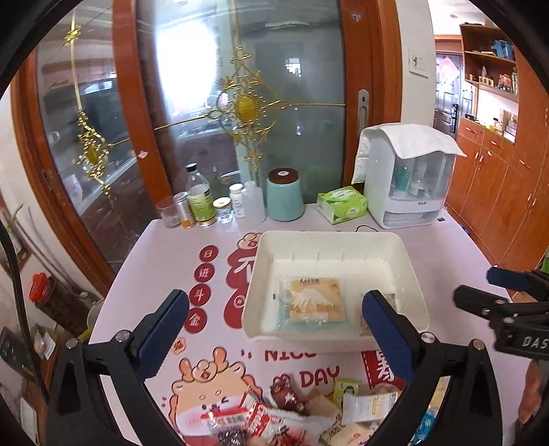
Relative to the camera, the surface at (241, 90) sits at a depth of 0.492 m.
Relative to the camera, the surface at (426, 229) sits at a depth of 0.546 m.
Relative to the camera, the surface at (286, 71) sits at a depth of 0.468 m.
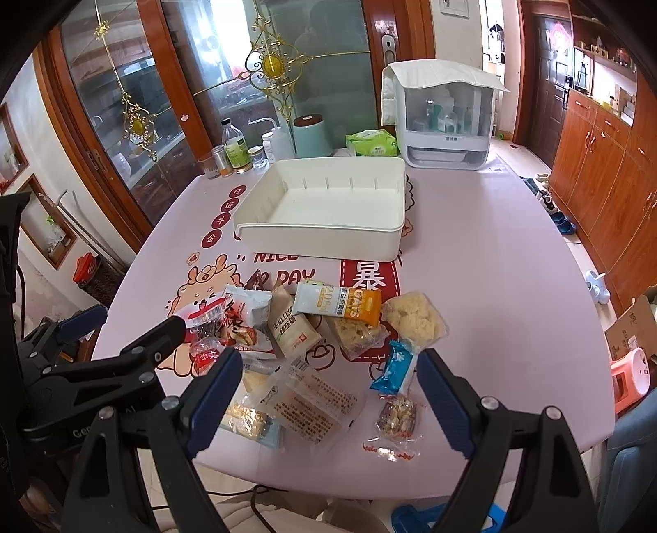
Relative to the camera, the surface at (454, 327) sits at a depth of 0.337 m.
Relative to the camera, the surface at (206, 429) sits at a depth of 0.070 m.
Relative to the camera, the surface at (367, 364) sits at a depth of 0.330 m.
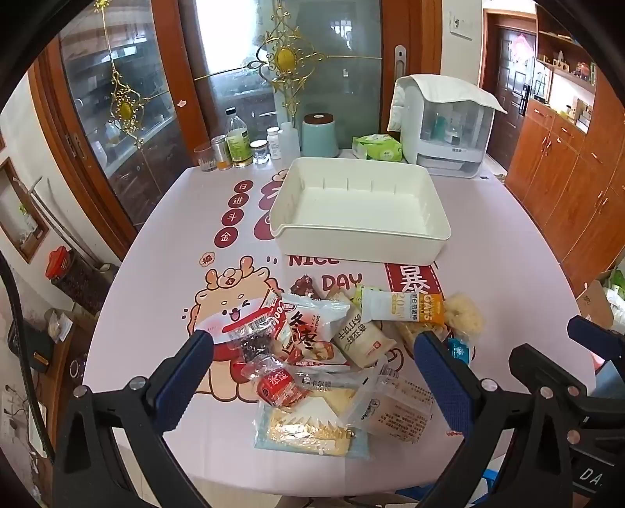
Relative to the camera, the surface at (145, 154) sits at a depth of 0.759 m.
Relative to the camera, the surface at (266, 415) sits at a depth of 0.281 m.
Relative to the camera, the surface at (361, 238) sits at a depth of 0.382 m.
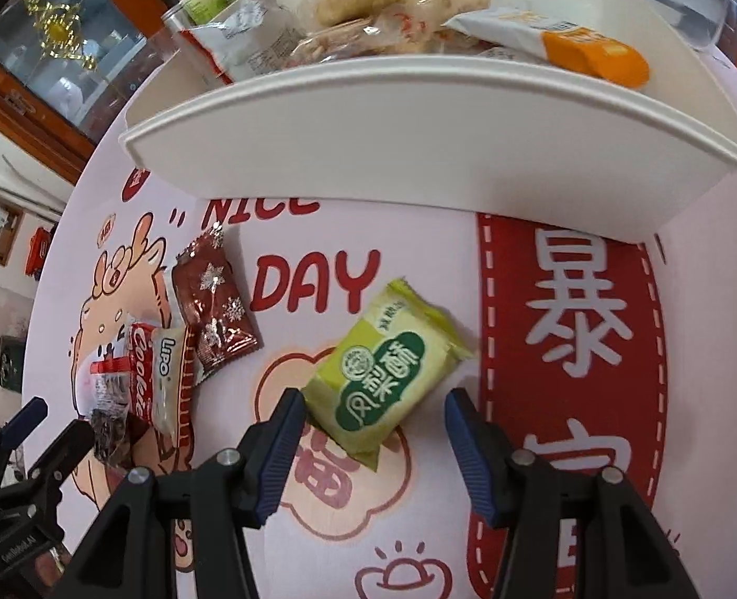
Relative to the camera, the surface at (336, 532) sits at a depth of 0.117 m.
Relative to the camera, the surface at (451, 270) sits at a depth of 0.141 m.
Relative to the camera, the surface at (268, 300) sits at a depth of 0.162 m.
